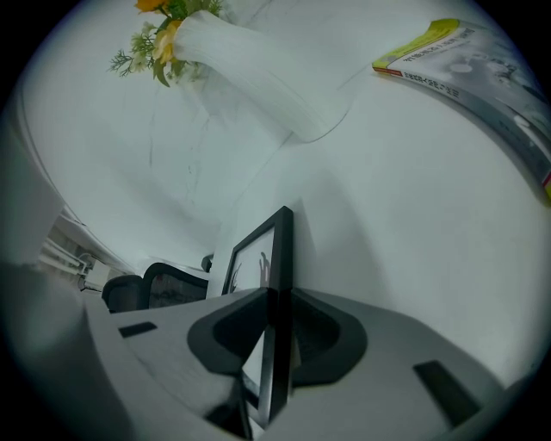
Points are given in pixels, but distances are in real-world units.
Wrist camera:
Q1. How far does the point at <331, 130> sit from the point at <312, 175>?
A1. Estimated: 0.074 meters.

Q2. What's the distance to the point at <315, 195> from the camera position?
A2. It's about 0.137 meters away.

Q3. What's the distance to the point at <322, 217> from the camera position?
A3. I'd say 0.119 meters.

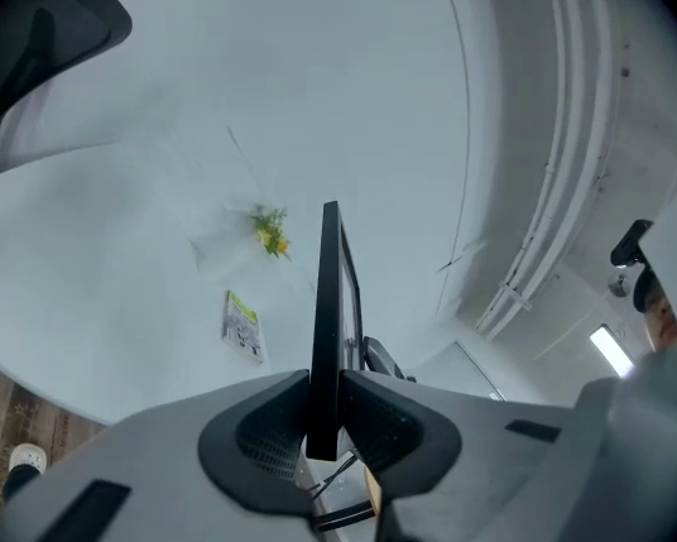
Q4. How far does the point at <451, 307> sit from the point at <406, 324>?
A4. Estimated: 0.869 meters.

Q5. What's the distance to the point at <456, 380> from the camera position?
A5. It's about 1.999 meters away.

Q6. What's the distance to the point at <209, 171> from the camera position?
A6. I'd say 0.486 meters.

